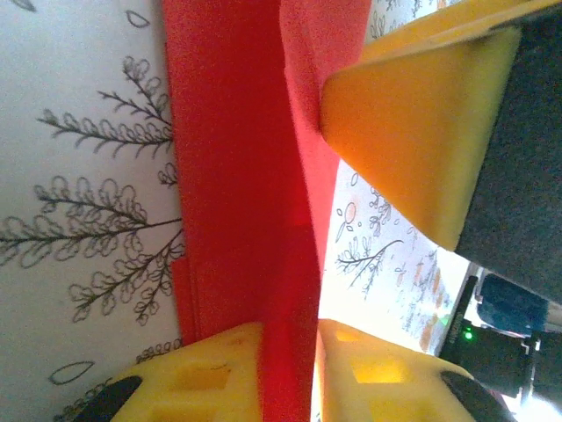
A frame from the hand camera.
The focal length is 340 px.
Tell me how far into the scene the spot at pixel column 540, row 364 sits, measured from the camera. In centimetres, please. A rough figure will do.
Approx. 33 centimetres
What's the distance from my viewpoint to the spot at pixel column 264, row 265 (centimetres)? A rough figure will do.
Approx. 9 centimetres
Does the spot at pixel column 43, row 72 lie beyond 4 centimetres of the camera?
Yes
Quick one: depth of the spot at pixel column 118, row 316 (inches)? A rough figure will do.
Approx. 3 inches
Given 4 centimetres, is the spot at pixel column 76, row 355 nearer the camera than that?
No
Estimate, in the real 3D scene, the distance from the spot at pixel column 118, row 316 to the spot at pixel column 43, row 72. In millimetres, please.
Approx. 45 millimetres
